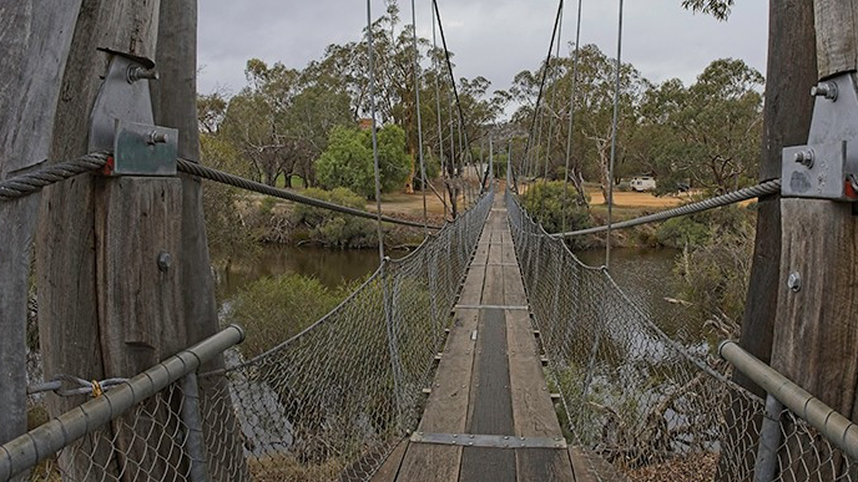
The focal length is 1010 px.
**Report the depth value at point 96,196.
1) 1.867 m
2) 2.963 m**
2

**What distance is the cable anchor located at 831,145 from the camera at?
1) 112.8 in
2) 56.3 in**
1

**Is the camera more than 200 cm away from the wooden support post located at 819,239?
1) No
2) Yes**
2

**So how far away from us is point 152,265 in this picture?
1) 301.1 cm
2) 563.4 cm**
1

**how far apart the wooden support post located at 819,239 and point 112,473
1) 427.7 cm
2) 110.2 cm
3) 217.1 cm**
3

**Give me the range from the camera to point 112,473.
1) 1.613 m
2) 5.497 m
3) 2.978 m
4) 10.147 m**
3

